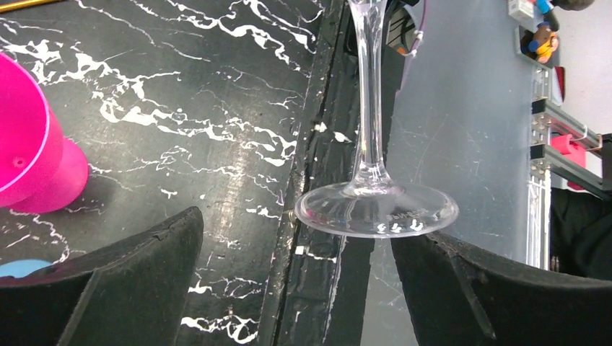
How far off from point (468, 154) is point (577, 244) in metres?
0.50

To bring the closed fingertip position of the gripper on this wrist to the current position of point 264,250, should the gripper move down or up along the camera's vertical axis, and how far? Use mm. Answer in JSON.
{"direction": "down", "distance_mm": 70}

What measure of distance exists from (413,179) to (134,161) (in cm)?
38.9

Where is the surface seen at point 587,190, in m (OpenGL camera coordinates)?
(0.711, -0.036, -0.762)

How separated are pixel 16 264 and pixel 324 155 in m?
0.34

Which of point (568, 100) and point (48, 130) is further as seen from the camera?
point (568, 100)

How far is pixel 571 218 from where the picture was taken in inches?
30.68

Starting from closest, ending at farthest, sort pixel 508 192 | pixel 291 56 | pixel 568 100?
pixel 291 56 → pixel 508 192 → pixel 568 100

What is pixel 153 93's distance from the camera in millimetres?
332

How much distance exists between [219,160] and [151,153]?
0.230ft

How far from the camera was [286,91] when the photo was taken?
1.339ft

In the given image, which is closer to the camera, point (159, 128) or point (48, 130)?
point (48, 130)

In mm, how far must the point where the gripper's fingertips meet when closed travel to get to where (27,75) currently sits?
147

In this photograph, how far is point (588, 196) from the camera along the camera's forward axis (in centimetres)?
78.7

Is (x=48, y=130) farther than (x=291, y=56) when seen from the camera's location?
No

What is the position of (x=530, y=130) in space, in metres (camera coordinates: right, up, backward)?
(0.501, 0.099, -0.673)

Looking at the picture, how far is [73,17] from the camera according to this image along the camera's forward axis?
307 mm

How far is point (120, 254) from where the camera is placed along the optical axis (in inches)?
3.40

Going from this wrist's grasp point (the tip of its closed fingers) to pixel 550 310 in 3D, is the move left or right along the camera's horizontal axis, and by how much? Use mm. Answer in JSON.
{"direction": "right", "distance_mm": 46}

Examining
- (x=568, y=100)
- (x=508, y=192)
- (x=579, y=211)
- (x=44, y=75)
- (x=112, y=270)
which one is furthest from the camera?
(x=568, y=100)

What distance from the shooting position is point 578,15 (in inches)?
81.96

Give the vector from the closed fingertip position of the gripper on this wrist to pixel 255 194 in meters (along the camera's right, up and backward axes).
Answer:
(-0.051, -0.004, -0.221)

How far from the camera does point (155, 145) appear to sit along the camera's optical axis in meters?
0.33

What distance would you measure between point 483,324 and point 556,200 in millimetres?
935

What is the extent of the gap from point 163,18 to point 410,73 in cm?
37.9

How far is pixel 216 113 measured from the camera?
361mm

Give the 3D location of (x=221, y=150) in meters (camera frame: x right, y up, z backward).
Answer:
(-0.091, 0.030, -0.359)
